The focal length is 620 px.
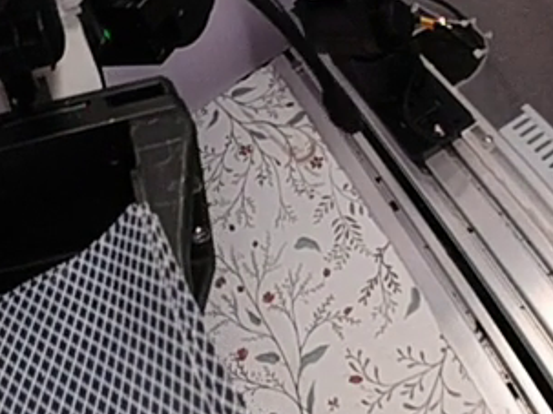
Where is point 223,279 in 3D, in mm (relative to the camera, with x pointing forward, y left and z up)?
(584, 50, -69)

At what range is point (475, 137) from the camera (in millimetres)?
538

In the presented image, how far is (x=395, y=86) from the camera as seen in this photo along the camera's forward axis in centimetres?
57.4

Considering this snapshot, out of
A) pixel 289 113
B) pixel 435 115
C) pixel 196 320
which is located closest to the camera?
pixel 196 320

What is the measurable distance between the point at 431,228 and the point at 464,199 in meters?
0.038

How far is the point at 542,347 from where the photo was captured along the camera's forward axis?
0.417 meters

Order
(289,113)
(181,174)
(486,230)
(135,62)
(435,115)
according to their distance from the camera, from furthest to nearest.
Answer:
(289,113) → (435,115) → (486,230) → (135,62) → (181,174)

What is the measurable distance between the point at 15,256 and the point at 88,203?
0.114 feet

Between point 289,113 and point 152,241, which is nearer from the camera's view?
point 152,241

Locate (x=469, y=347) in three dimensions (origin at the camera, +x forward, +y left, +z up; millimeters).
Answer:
(448, -146, -107)

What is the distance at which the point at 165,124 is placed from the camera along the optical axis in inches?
7.29

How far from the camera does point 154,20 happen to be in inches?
10.78

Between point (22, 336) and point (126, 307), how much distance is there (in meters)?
0.035

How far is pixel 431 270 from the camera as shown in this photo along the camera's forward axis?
19.54 inches

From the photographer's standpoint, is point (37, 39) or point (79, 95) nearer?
point (37, 39)

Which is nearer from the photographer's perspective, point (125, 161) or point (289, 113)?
point (125, 161)

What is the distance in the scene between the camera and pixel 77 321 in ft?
0.515

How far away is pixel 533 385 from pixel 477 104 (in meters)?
0.265

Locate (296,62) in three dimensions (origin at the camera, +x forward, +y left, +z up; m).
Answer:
(0.707, -0.024, 0.166)

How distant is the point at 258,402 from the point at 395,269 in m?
0.157

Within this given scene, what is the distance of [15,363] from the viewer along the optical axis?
0.500 ft

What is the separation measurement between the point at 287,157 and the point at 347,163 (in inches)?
2.73

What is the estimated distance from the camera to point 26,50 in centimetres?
15.6
